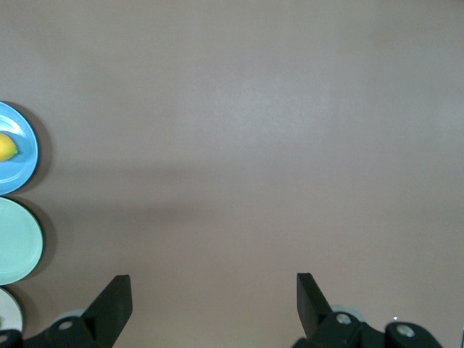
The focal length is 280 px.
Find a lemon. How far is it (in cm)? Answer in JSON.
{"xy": [6, 147], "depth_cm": 54.9}
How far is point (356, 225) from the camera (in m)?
0.67
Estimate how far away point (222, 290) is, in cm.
67.4
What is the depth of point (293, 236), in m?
0.66
